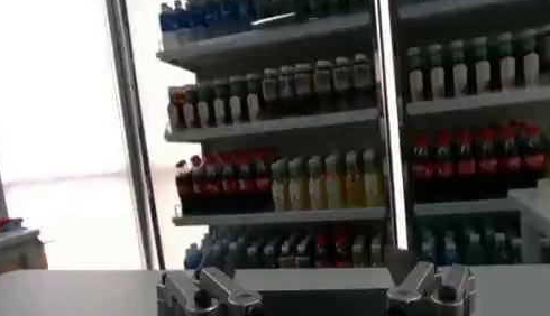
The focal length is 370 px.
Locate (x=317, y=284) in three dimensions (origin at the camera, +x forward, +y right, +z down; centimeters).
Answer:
(58.0, 6.8, 20.1)

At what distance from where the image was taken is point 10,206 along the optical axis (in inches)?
113.78

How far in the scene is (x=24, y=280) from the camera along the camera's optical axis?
31.76 inches

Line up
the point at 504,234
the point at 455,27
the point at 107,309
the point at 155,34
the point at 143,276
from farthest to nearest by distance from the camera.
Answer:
the point at 155,34 > the point at 455,27 > the point at 504,234 > the point at 143,276 > the point at 107,309

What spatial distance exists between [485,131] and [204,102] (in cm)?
109.1

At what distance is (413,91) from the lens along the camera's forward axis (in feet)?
4.243

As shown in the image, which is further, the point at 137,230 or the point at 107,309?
the point at 137,230

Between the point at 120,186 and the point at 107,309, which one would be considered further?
the point at 120,186

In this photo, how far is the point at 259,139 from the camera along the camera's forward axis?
181.9 cm

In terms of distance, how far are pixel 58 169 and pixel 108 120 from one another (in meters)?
0.564

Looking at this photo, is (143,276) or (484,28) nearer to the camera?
(143,276)

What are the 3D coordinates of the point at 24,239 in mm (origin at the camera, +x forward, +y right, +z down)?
(1349, -877, 287)

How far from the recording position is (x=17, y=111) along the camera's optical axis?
2.784 meters

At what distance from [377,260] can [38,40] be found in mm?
2632

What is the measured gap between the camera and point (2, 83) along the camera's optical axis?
2.800 meters

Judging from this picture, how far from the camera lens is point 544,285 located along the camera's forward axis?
0.470 meters

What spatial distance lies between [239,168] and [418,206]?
0.707 metres

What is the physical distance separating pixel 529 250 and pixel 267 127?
0.976 m

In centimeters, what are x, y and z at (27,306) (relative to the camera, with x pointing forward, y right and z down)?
(66.4, -43.1, 26.0)

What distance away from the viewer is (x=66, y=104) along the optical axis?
262.7 cm

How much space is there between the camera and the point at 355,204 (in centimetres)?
137.1

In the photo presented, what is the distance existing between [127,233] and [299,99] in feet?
5.594

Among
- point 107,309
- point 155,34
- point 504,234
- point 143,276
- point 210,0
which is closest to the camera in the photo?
point 107,309
